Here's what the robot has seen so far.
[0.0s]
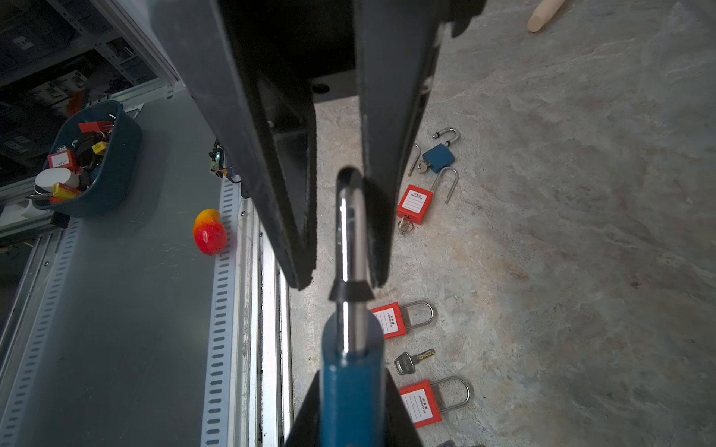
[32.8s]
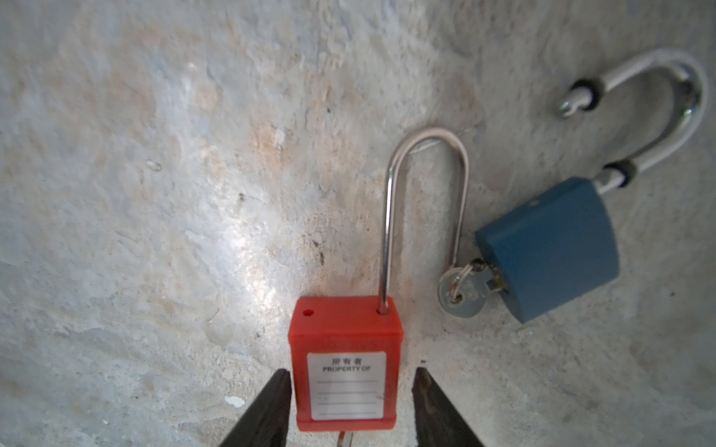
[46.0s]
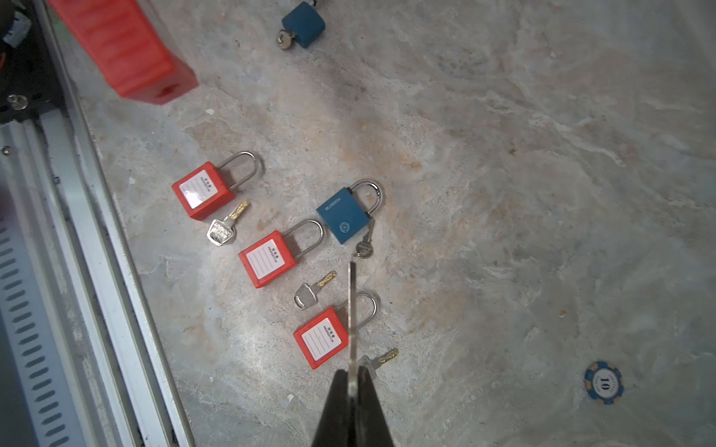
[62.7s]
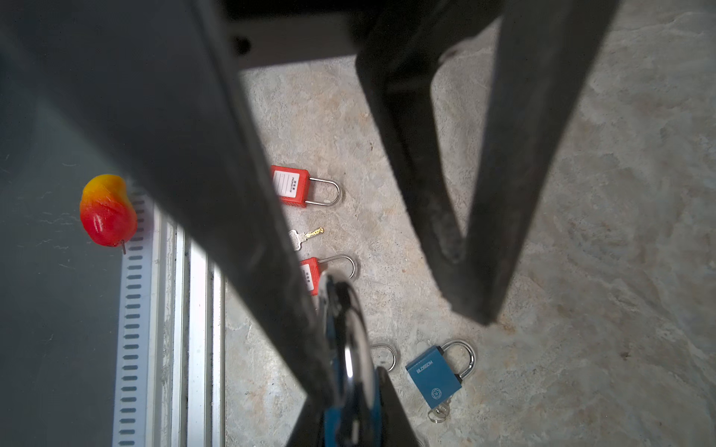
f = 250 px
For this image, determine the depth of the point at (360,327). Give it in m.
about 0.081 meters

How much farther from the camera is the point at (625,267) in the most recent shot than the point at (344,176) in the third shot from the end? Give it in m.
0.185 meters

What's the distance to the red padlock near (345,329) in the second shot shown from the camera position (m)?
about 0.085 meters

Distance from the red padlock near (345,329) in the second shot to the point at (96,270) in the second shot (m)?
about 0.097 meters

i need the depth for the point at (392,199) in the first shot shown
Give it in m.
about 0.066 meters

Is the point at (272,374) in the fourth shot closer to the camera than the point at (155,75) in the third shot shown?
no

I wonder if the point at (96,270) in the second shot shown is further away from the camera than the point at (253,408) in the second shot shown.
yes

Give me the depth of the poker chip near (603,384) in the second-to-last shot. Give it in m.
about 0.268 meters

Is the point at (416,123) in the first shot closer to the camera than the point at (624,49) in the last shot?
yes

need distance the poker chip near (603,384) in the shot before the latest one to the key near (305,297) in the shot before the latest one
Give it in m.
about 0.331 meters

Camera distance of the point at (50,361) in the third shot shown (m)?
about 0.251 meters

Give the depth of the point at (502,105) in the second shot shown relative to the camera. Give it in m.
about 0.078 meters

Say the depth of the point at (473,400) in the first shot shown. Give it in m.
about 0.290 meters

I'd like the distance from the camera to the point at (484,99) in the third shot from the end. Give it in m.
about 0.077 meters

